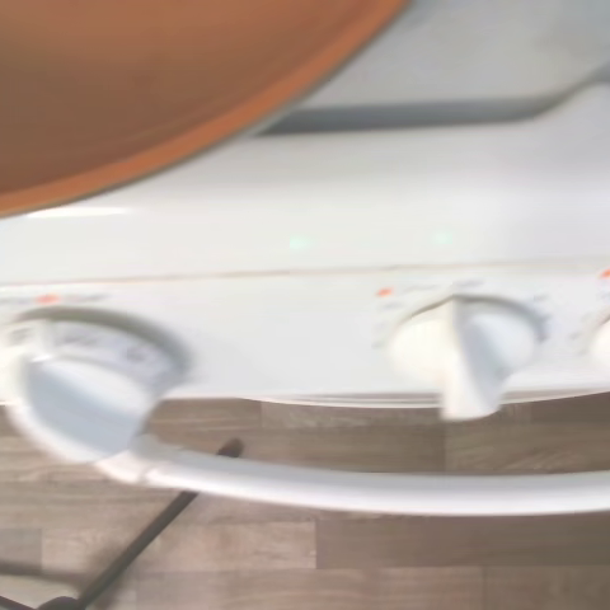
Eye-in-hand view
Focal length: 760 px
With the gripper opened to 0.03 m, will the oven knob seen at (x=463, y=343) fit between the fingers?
no
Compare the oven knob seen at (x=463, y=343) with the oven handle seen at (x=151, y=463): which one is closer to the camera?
That's the oven knob.
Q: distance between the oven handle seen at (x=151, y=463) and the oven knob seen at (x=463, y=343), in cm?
18.3 cm
